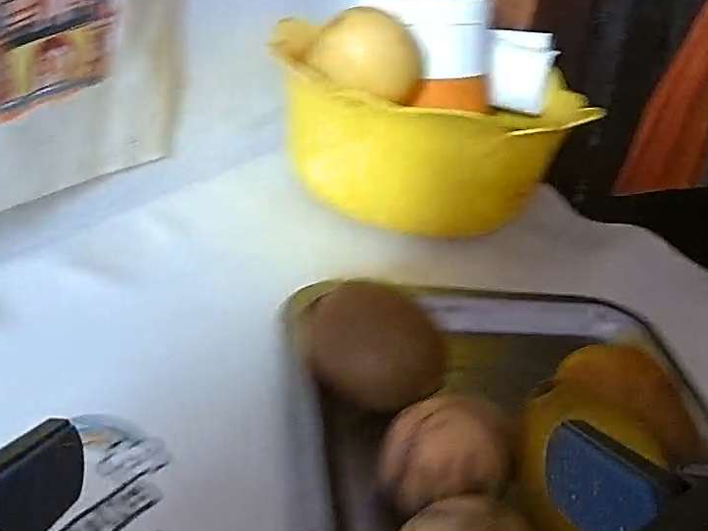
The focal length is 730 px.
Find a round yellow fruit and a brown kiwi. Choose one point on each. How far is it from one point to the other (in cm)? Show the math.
Round yellow fruit: at (364, 50), depth: about 36.6 cm
Brown kiwi: at (375, 347), depth: about 28.9 cm
Gap in the image plane: about 14.2 cm
Depth gap = 36.6 - 28.9 = 7.7 cm
Distance = sqrt(gap in the image plane^2 + depth gap^2) = sqrt(14.2^2 + 7.7^2) = 16.2 cm
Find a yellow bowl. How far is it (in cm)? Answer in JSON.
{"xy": [446, 174], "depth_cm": 40.2}
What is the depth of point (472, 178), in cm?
40.5
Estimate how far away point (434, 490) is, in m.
0.234
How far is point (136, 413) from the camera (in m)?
0.282
